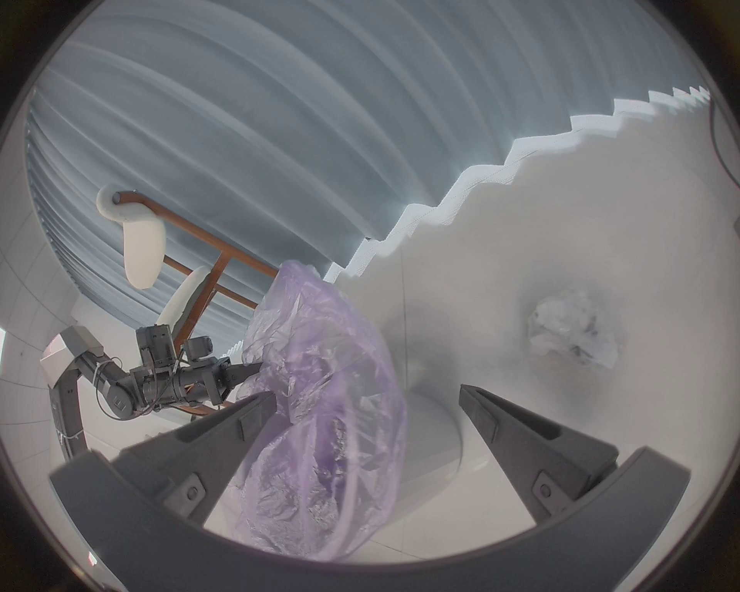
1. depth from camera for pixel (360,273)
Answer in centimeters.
69.2 cm
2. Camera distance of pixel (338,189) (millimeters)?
493 mm
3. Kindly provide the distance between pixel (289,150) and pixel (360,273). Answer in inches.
17.0 in
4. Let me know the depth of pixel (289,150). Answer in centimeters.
40.1 cm
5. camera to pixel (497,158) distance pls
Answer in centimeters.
39.7 cm
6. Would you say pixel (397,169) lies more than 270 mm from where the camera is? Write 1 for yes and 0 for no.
1
